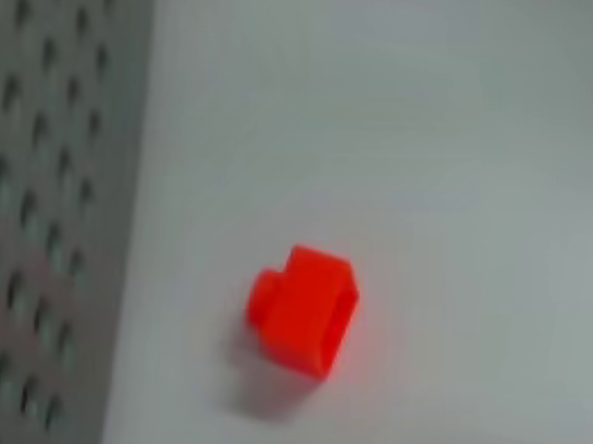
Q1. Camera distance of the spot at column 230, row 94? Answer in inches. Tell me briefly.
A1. I'd estimate 9.5 inches.

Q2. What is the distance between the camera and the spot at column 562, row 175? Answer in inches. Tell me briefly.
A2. It's roughly 9.0 inches from the lens.

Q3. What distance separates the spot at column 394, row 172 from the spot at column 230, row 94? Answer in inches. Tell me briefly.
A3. Around 1.3 inches, point to point.

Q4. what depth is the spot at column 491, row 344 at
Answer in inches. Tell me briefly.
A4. It's roughly 8.6 inches from the lens.

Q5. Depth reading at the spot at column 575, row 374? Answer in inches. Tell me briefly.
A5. I'd say 8.5 inches.

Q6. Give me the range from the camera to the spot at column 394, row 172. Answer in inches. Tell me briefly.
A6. It's about 9.2 inches away.

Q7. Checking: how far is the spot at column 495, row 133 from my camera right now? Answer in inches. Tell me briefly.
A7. The spot at column 495, row 133 sits about 9.2 inches away.

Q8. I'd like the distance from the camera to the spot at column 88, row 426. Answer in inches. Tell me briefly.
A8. It's about 8.0 inches away.

